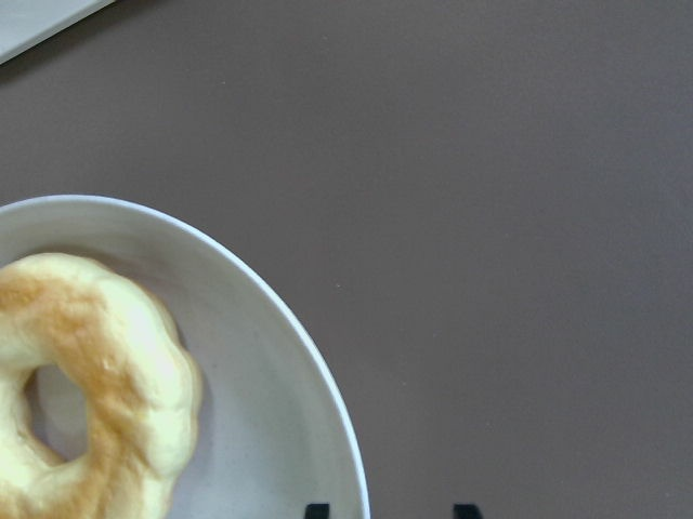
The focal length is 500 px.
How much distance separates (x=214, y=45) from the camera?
309mm

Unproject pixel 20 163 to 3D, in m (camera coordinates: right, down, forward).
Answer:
(-0.230, -0.066, 0.351)

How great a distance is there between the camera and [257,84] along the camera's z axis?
300 mm

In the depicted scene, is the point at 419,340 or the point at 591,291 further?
the point at 419,340

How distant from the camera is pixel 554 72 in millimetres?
252

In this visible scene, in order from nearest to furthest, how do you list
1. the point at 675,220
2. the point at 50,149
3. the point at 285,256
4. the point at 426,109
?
the point at 675,220 < the point at 426,109 < the point at 285,256 < the point at 50,149

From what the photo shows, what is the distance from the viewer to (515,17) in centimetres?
25.8

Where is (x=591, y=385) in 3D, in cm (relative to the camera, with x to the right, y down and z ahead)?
(11.8, 6.2, 24.2)

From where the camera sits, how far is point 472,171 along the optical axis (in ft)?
0.859

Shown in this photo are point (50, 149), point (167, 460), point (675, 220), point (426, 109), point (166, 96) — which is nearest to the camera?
point (167, 460)

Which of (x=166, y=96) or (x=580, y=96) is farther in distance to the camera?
(x=166, y=96)

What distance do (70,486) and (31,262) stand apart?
3.32 inches

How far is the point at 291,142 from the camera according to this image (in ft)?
0.958

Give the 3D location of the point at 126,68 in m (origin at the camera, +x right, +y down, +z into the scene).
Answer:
(-0.145, -0.124, 0.328)

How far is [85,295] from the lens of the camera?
18.3 centimetres

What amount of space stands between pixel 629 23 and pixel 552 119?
0.187ft

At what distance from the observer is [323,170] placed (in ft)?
0.937

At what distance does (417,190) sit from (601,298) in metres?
0.106

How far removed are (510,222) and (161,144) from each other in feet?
0.712

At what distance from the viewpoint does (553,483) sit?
0.244m

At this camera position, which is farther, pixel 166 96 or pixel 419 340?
pixel 166 96

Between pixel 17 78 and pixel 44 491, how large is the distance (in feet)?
0.989

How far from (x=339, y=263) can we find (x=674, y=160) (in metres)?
0.172
